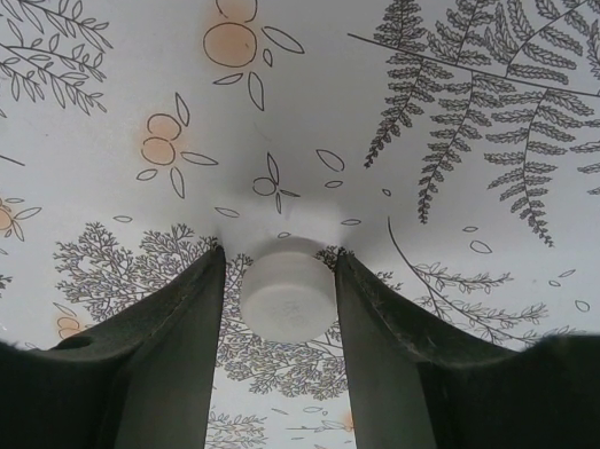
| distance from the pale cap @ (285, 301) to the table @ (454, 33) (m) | 0.09 |
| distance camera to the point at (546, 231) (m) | 0.14 |
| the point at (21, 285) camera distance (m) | 0.16 |
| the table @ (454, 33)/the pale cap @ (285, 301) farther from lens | pale cap |
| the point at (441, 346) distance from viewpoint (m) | 0.07 |
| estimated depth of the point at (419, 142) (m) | 0.12 |
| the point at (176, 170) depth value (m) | 0.13 |
